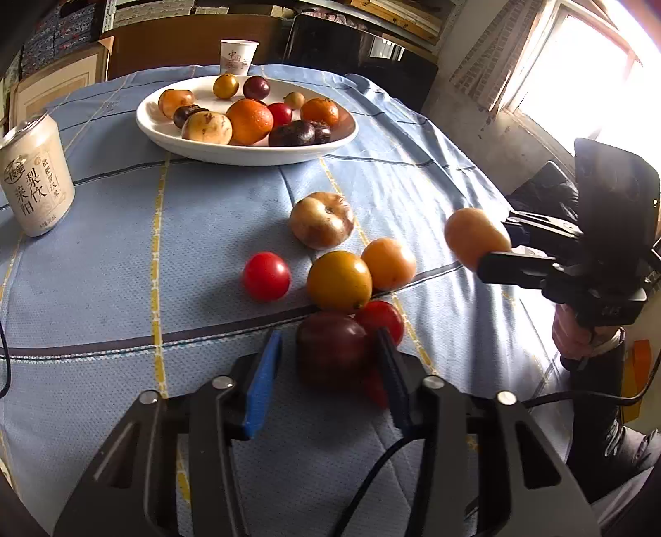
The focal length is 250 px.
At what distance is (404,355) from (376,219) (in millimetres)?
153

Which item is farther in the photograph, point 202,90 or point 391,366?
point 202,90

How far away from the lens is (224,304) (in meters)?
0.14

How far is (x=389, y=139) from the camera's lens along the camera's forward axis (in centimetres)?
35.8

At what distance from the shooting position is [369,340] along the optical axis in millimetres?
115

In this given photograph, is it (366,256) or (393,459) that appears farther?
(366,256)

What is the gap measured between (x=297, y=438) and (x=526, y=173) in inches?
61.65

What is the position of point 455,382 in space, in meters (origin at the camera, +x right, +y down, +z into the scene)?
(0.089, 0.076, 0.148)

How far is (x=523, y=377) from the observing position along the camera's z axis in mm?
166

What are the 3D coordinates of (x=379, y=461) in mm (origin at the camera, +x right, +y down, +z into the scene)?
(27, 98, 103)

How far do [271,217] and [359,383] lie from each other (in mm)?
131

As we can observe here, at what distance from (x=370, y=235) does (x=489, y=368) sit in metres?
0.15

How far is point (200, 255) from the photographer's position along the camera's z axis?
0.15 m

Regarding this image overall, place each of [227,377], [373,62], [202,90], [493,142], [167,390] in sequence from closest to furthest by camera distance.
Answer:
[227,377]
[167,390]
[202,90]
[373,62]
[493,142]

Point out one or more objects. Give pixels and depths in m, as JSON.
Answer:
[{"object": "table", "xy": [124, 289], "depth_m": 0.117}, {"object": "dark plum", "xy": [331, 349], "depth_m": 0.106}, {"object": "full plate", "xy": [248, 155], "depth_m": 0.170}]

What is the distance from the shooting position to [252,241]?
0.17 m

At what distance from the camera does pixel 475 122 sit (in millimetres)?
1156

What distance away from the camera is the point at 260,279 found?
0.13 m
